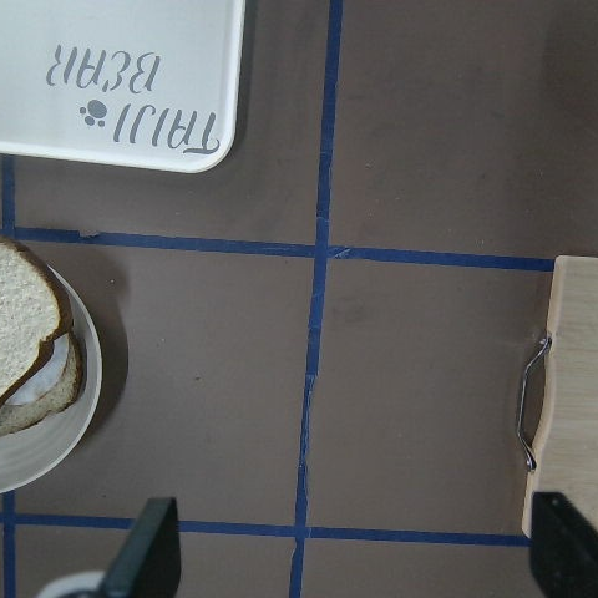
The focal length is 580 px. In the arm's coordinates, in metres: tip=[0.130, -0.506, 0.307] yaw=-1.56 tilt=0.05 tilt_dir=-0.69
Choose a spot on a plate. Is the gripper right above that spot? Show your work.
Plate: pixel (19, 465)
Where the gripper would land: (312, 341)
Gap right in the image ≈ -0.237 m
Gap up in the image ≈ -0.092 m
Image right, in the arm's axes = (cos(yaw), sin(yaw)) = (cos(-1.56), sin(-1.56)) = (0.011, -1.000)
Image up, in the arm's axes = (-sin(yaw), cos(yaw)) = (1.000, 0.011)
Move = gap right × image right + gap up × image up = -0.237 × (0.011, -1.000) + (-0.092) × (1.000, 0.011) = (-0.095, 0.236) m
Goal = tip + move = (0.130, -0.506) + (-0.095, 0.236) = (0.035, -0.270) m
Distance to move = √((-0.095)² + 0.236²) = 0.254 m
Lined up (within 0.02 m)? 0.254 ≥ 0.02, so no
